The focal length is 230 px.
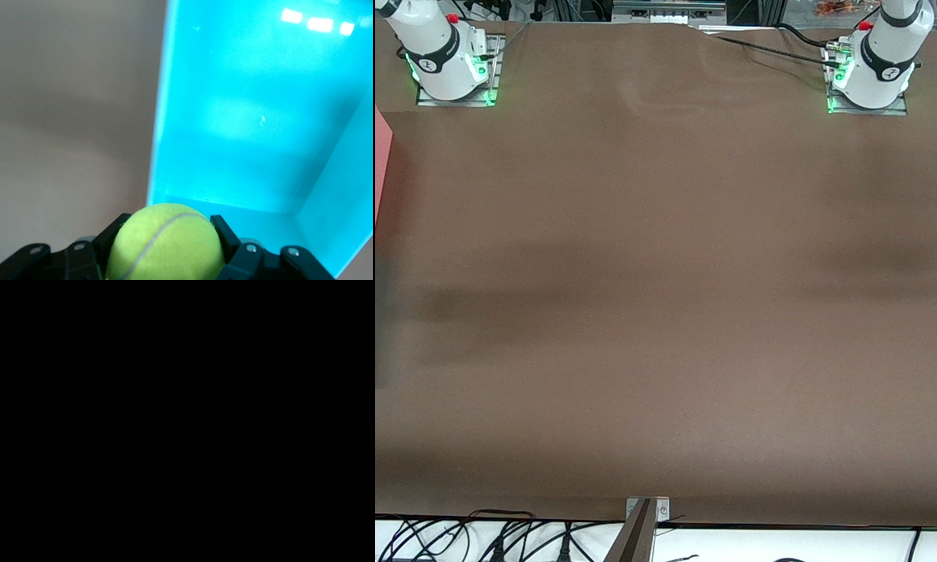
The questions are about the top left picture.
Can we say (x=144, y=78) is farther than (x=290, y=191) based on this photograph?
No

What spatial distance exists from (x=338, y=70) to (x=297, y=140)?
0.325 ft

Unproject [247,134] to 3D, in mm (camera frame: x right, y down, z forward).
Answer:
(83, -9, 311)

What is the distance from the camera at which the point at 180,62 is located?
0.27m

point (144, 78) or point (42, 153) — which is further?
point (42, 153)

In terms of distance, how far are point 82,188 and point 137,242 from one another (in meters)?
0.28

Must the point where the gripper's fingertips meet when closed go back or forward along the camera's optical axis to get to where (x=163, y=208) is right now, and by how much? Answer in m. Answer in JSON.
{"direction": "back", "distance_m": 0.037}

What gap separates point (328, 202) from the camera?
0.31m

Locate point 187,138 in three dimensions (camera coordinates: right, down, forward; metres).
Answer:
(-0.001, -0.003, 0.315)

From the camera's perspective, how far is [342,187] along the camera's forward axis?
0.29m

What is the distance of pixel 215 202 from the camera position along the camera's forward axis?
1.204 ft

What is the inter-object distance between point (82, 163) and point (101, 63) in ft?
0.49

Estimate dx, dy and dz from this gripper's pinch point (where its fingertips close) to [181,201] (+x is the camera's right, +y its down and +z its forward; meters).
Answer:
(0.000, 0.038, 0.200)

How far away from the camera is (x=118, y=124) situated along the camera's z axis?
30.5cm

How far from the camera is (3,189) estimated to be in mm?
359

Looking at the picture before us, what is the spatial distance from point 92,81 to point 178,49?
0.12 meters

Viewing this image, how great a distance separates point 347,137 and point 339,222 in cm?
11.1

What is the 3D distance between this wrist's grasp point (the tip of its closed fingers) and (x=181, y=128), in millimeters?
164

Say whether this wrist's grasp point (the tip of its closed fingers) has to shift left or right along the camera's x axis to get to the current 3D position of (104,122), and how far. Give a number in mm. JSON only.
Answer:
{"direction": "left", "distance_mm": 103}

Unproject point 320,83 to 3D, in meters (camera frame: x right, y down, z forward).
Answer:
(0.164, -0.071, 0.278)

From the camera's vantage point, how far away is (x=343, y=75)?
272mm

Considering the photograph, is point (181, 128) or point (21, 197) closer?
point (181, 128)

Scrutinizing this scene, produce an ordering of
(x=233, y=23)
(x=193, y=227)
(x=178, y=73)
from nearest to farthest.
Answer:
(x=193, y=227) < (x=233, y=23) < (x=178, y=73)

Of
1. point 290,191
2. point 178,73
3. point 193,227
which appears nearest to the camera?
point 193,227

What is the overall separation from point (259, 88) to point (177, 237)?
0.23m

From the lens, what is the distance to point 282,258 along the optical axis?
101 millimetres

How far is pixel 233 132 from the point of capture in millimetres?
310
